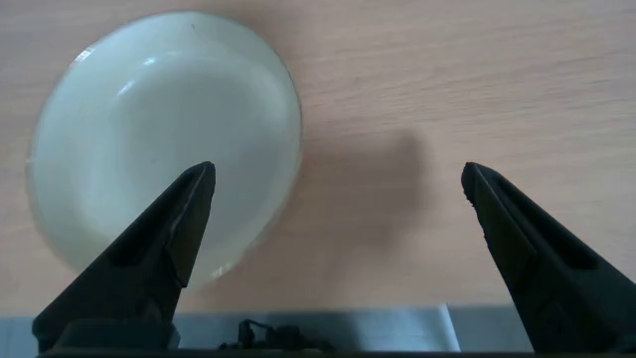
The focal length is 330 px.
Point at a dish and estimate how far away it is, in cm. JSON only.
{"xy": [164, 139], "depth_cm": 18.4}
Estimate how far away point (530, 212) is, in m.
0.091
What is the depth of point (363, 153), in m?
0.168
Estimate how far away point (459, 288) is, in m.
0.145
